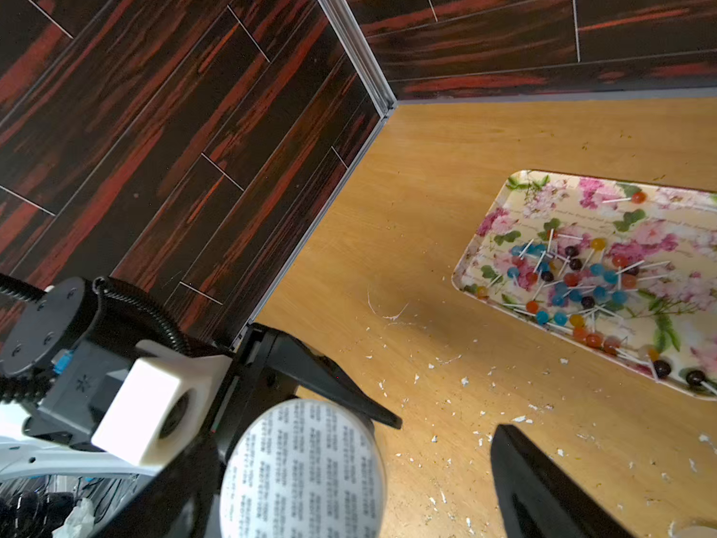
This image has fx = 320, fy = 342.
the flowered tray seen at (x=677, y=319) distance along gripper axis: 21.5 cm
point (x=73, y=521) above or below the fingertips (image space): Below
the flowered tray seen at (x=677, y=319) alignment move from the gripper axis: Right by 33.9 cm, down by 11.1 cm
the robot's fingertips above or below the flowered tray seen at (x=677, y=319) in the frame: Below
